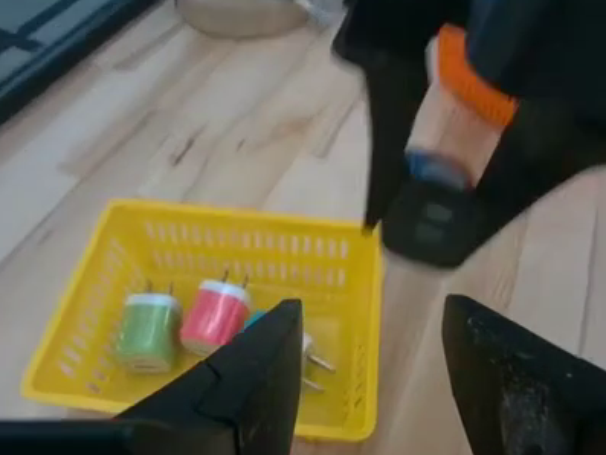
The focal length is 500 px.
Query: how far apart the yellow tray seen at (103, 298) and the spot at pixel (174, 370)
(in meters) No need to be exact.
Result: 0.05 m.
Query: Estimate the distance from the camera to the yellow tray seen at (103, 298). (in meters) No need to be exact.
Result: 0.26 m.
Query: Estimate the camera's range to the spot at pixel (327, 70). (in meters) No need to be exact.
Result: 0.44 m.
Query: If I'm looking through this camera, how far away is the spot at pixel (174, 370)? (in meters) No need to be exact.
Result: 0.27 m.
